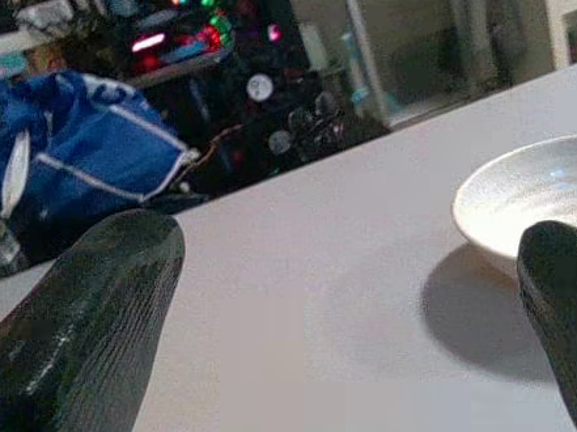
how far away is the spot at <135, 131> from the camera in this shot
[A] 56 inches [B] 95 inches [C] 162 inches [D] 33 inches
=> D
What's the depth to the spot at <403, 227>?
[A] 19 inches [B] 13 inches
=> A
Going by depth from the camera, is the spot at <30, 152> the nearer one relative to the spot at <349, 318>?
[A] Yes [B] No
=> B
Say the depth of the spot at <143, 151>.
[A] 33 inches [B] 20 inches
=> A
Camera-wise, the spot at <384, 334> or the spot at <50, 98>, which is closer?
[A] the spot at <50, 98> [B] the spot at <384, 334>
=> B
